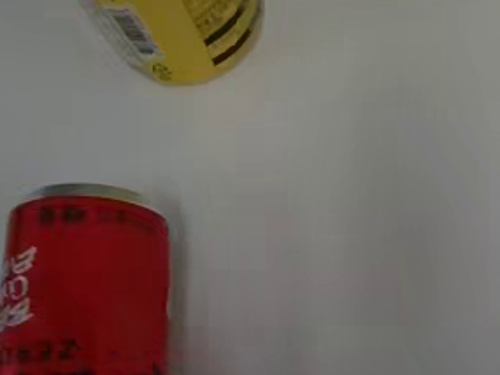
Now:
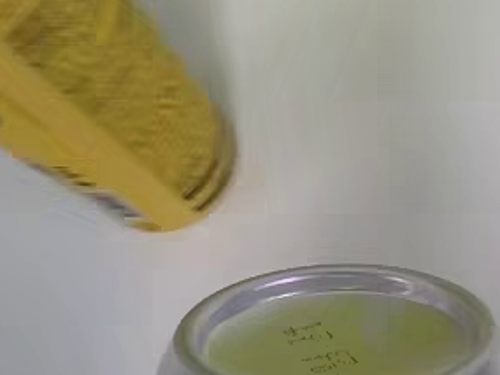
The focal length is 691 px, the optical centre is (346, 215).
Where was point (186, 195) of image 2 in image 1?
[206, 38]
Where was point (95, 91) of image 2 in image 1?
out of view
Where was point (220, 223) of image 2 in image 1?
[237, 76]
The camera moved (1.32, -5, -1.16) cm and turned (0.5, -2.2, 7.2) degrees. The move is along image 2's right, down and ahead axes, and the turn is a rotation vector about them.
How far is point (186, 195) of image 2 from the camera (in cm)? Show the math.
Same point in image 1: (206, 38)
Lens distortion: small
With the camera's turn undone = (206, 38) rotated by (-0.5, 2.2, -7.2) degrees = (213, 63)
Shift in y = 63 - 195 = -132 px
Pixels from centre = 63 - 215 = -152 px
Depth = (focal length · move down - pixels from centre · move ahead) / shift = (691 · (-5) - (-152) · (-1.16)) / (-132) = (-3455 - 176.32) / (-132) = -3631.32 / (-132) = 27.5 cm
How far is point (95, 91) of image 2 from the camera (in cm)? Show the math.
Same point in image 1: out of view, so can't triangulate
Depth by eye ≈ 20.5 cm
